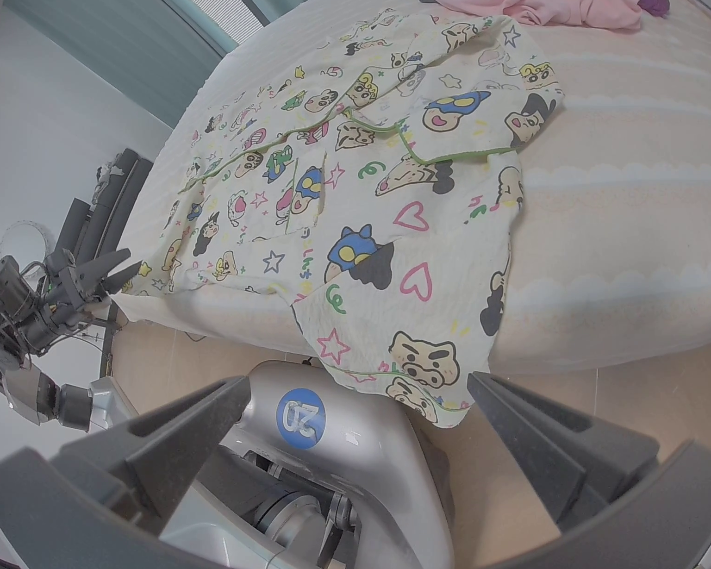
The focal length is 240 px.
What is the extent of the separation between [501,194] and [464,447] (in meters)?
0.501

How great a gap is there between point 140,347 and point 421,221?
1832 mm

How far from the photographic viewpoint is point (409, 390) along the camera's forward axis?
18.9 centimetres

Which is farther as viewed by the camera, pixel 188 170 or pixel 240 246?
pixel 188 170

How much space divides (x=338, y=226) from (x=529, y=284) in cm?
13.6

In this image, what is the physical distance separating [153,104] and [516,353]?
293.4 cm

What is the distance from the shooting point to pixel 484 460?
15.42 inches

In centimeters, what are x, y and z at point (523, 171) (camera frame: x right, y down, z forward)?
(11.8, -7.5, 13.3)

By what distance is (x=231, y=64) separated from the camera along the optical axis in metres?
0.718

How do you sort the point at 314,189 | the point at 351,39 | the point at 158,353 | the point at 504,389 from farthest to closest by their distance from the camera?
the point at 158,353 → the point at 351,39 → the point at 314,189 → the point at 504,389

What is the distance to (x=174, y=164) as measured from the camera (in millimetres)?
527

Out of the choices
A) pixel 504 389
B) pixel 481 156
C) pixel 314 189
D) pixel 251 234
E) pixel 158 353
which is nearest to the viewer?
pixel 504 389

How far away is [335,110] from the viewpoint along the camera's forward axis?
22.3cm

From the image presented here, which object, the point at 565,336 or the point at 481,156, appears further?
the point at 481,156

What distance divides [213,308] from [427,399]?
0.248m

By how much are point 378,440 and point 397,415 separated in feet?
0.143

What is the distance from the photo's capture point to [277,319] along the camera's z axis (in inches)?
8.54

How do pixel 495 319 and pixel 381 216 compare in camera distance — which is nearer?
pixel 495 319

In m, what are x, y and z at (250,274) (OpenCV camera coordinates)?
(-0.102, -0.009, 0.222)

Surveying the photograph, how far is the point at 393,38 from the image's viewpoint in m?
0.221

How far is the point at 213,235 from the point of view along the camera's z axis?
279 mm

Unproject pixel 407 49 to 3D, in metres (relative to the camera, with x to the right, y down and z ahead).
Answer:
(0.066, -0.282, 0.205)

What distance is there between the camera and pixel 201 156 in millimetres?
386
